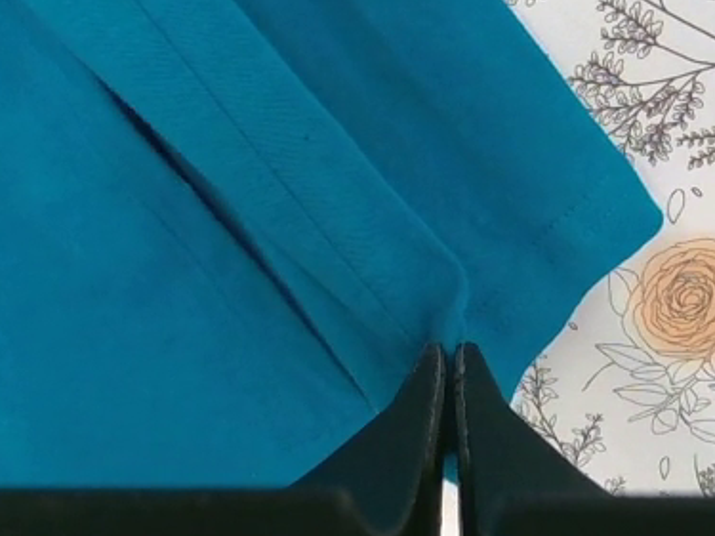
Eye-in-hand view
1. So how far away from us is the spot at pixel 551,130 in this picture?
18.8 centimetres
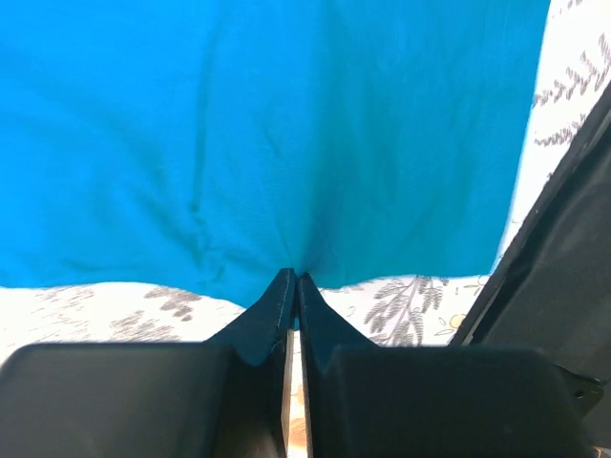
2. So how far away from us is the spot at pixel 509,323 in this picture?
20.7 centimetres
